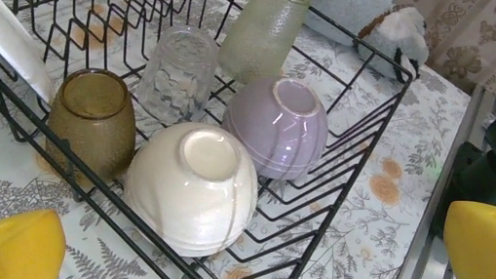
Operator: Suppose the amber-brown cup was the goal and the gripper had been traveling to the left as the camera sees it. Has it overshot or stopped short?
Robot: stopped short
Operator: To place a caption next to the amber-brown cup outside the gap between the amber-brown cup and the gripper, should it sit to the left or right of the amber-brown cup?
Robot: left
